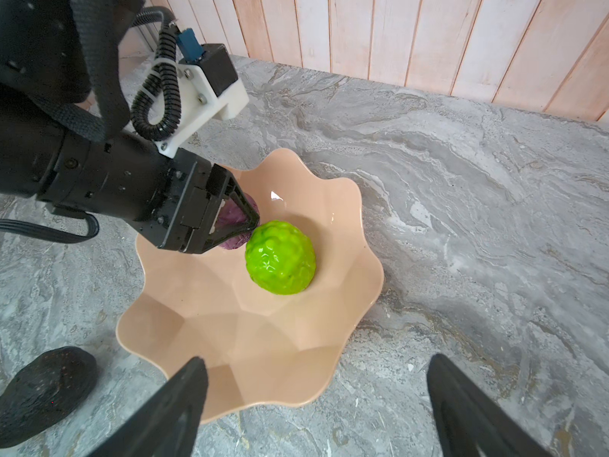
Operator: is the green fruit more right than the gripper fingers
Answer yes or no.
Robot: No
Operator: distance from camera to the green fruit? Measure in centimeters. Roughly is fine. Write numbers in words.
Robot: Twenty-four centimetres
